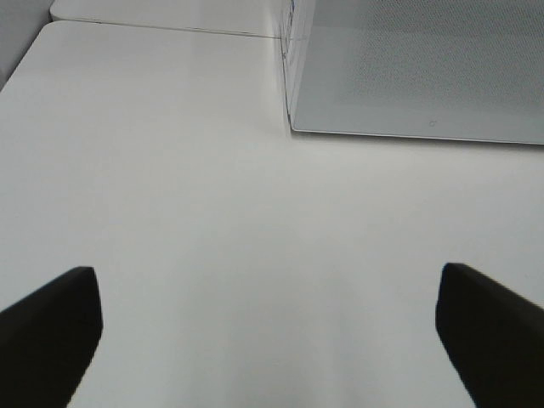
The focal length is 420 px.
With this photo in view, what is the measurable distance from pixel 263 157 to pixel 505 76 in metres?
0.281

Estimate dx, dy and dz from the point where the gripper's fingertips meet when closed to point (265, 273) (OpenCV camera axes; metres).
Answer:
(-0.004, 0.052, 0.278)

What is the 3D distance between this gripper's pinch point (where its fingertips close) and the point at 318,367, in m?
0.255

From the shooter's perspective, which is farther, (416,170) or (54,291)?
(416,170)

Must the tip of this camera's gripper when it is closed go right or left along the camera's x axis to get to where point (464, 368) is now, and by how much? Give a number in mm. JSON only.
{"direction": "right", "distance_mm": 50}

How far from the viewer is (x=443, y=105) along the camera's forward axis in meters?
0.492

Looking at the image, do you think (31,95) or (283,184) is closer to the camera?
(283,184)

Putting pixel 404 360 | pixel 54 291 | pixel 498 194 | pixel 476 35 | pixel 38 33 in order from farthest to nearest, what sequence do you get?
pixel 38 33
pixel 498 194
pixel 476 35
pixel 404 360
pixel 54 291

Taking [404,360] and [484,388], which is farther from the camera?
[404,360]

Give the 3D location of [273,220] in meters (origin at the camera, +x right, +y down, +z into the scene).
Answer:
(0.003, 0.037, 0.442)

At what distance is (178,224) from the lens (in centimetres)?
42.5

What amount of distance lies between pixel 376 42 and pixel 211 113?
0.226 m

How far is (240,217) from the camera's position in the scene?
17.34 inches

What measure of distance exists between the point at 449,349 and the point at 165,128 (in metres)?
0.456

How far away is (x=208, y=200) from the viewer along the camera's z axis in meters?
0.451

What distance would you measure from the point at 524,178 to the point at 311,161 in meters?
0.265

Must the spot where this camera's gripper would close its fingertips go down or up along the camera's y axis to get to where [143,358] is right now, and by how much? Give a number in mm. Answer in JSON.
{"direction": "down", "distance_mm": 105}

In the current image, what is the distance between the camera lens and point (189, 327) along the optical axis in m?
0.355

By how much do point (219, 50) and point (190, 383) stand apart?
0.487m

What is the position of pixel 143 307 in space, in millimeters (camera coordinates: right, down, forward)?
(-109, 105, 363)

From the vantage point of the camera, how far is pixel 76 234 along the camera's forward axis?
1.329 ft

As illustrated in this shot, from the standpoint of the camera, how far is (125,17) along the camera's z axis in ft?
2.256

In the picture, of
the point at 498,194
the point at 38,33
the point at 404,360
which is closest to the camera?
the point at 404,360

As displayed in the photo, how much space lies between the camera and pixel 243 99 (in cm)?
57.5

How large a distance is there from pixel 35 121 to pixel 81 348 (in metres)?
0.474

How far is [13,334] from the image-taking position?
83 mm

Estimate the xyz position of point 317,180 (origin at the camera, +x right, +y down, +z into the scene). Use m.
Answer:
(0.055, -0.006, 0.488)
